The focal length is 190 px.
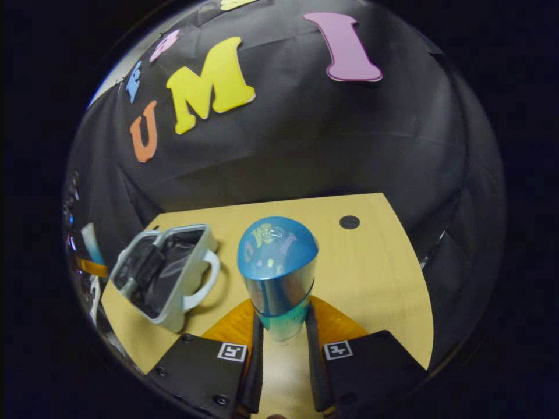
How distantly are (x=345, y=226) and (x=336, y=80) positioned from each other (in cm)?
45.8

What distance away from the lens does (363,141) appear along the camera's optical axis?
18.31 inches

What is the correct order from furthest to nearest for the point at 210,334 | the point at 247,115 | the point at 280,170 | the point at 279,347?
the point at 280,170 > the point at 247,115 > the point at 279,347 > the point at 210,334

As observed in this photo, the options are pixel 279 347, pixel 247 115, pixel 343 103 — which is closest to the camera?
pixel 279 347

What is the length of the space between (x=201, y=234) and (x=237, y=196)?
10.19 inches

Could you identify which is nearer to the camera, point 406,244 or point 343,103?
point 406,244

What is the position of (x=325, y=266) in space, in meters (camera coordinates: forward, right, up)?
(0.357, 0.094, -0.136)

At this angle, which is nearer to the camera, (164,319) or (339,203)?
(164,319)

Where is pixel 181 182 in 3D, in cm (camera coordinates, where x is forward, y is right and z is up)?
(72.3, -43.5, 13.7)

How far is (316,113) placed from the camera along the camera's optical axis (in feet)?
1.454

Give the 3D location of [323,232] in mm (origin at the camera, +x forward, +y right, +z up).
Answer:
(453, 111, -66)

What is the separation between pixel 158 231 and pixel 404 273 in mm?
742

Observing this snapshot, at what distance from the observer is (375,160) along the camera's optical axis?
1.613 ft

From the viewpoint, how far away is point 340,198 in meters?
0.573

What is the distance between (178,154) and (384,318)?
0.859 m

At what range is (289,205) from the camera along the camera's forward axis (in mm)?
608

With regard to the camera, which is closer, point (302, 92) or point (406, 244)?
point (406, 244)

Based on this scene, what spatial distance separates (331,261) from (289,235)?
0.324 m

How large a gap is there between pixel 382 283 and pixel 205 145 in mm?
685

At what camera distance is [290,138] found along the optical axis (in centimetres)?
50.8

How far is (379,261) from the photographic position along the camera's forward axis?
1.076 feet

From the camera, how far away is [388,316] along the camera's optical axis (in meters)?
0.217

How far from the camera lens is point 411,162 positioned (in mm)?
461
